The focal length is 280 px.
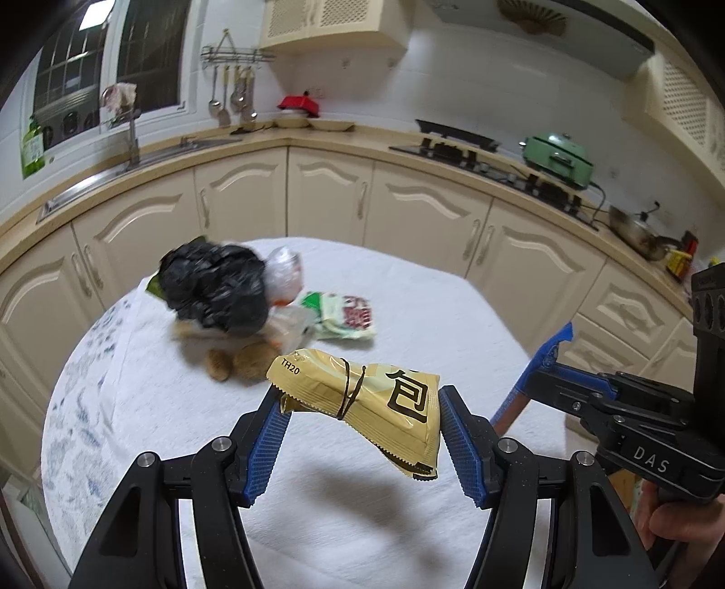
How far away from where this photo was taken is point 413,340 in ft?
1.095

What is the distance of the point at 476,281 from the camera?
0.945m

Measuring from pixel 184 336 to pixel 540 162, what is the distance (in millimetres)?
1001

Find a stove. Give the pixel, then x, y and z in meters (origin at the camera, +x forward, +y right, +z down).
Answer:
(497, 172), at (0.831, 0.468, -0.503)

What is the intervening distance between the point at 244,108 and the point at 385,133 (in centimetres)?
77.9

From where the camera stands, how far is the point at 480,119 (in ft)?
3.286

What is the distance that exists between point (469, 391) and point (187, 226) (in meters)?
0.941

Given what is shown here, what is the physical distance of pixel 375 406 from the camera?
100 mm

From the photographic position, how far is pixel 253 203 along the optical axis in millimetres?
1003

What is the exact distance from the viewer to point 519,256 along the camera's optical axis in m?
0.811

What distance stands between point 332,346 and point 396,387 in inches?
8.03

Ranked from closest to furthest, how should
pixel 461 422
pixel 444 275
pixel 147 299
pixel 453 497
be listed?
1. pixel 461 422
2. pixel 453 497
3. pixel 147 299
4. pixel 444 275

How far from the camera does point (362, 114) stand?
126.0cm

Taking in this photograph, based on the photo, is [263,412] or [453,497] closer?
[263,412]

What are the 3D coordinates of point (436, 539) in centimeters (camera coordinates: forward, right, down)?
(16.7, 5.7, 17.1)

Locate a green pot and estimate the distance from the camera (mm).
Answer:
(558,159), 636 mm

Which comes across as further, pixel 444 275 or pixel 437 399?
pixel 444 275

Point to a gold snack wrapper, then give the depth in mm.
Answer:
(363, 403), 101 mm

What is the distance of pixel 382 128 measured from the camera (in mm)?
1246

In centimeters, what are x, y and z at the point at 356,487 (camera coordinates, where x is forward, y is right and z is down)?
(19.9, -0.5, 13.4)

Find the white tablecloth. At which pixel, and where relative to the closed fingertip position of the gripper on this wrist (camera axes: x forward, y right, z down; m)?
[363,512], offset (0.053, 0.001, 0.114)

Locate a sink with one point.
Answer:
(132, 159)
